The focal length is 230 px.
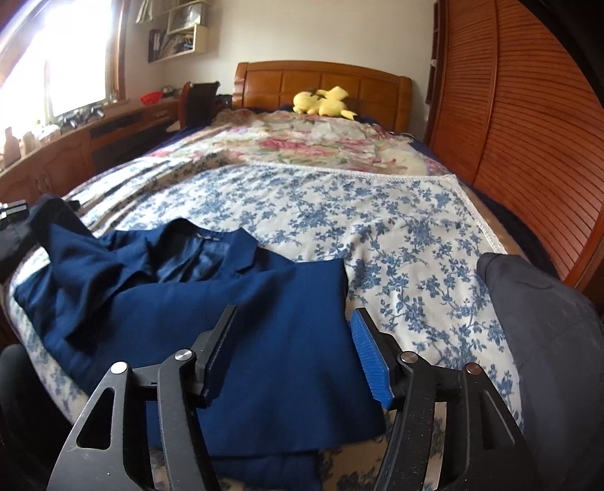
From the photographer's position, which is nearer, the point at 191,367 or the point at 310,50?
the point at 191,367

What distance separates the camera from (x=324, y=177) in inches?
25.08

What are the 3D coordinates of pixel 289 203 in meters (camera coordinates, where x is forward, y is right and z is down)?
(0.506, -0.014, -0.103)

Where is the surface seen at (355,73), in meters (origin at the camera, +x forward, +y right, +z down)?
(1.383, 0.462, -1.383)

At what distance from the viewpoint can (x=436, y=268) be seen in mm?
351

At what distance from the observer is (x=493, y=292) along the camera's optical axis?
0.254 meters

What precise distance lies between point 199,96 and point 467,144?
1574 millimetres

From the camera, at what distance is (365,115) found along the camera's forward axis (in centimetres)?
151.6

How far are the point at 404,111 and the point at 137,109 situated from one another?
2007mm

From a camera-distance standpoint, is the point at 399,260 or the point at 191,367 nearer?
the point at 191,367

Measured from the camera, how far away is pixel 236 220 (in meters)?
0.442

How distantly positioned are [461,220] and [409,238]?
18.8 centimetres

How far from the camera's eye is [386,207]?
503mm

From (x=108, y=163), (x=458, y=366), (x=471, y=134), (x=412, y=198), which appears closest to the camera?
(x=458, y=366)

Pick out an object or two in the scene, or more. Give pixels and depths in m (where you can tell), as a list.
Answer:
- desk (76, 151)
- navy blue jacket (211, 302)
- blue-flowered sheet (377, 211): 0.493 m
- yellow plush toy (324, 101): 1.414 m

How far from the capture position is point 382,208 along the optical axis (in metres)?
0.505

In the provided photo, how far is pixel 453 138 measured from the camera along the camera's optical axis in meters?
0.952

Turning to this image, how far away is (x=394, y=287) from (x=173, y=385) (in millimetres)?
322
